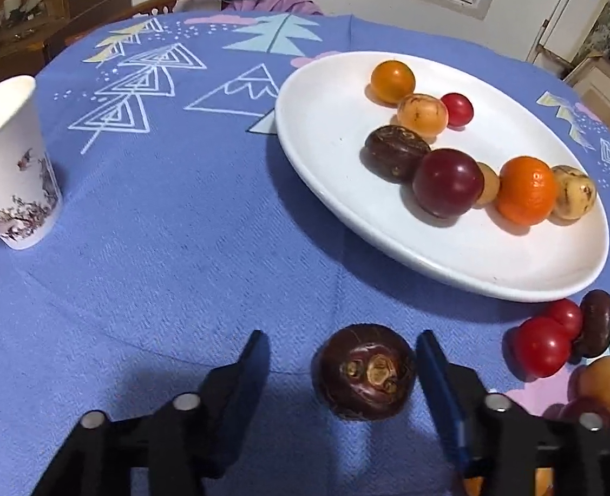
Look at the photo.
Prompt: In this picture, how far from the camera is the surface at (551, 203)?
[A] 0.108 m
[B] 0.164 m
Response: B

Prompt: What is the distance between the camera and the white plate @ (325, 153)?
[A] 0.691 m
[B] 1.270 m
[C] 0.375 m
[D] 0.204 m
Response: D

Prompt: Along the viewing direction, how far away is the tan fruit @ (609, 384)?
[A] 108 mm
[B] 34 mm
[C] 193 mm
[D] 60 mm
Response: A

